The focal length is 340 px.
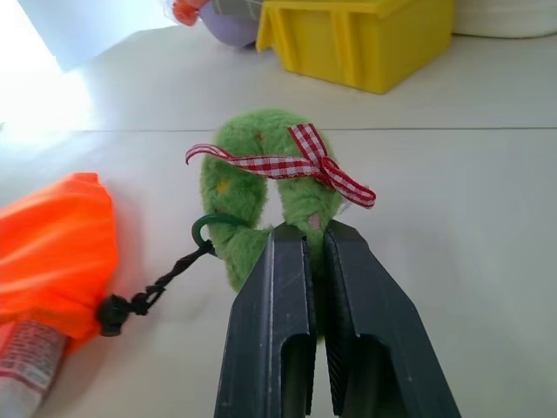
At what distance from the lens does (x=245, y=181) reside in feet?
0.391

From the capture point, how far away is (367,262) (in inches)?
2.84

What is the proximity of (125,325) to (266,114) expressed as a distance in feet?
0.506

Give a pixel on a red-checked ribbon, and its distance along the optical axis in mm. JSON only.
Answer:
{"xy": [287, 160], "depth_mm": 98}

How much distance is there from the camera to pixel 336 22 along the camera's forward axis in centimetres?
28.1

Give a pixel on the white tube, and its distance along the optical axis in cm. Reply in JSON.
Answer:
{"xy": [22, 370], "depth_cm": 16.5}

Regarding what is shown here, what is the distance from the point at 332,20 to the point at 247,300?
0.932 feet

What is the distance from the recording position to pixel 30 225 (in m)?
0.252

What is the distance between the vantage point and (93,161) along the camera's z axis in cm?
37.5

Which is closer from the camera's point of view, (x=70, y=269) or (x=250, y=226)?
(x=250, y=226)

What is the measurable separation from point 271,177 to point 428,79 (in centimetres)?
26.1

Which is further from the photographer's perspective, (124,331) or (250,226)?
(124,331)

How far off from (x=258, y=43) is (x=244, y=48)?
11.9 cm

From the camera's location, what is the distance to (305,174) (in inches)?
3.71

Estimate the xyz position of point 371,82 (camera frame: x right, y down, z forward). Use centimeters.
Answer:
(8.5, -11.1, 30.0)

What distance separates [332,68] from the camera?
32.5 centimetres

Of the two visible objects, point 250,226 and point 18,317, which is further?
point 18,317

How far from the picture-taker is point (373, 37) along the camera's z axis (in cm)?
27.6

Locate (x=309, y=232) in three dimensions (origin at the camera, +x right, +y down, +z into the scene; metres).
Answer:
(0.009, 0.006, 0.086)
